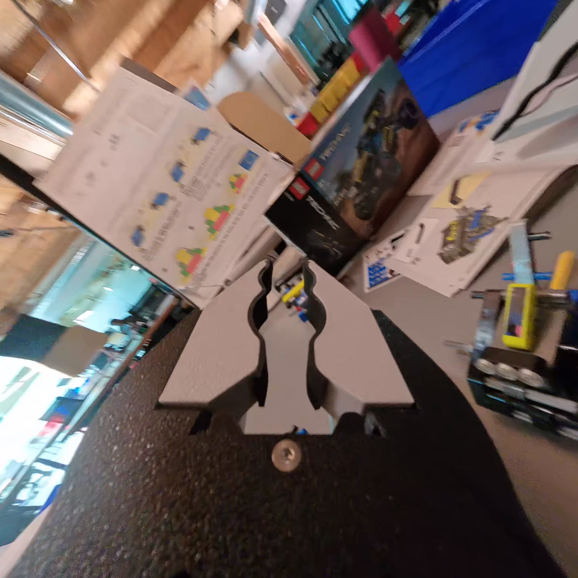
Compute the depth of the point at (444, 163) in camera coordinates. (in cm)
32.2cm
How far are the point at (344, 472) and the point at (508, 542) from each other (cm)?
2.7cm
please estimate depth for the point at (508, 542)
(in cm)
4.0cm
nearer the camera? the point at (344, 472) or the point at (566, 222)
the point at (344, 472)
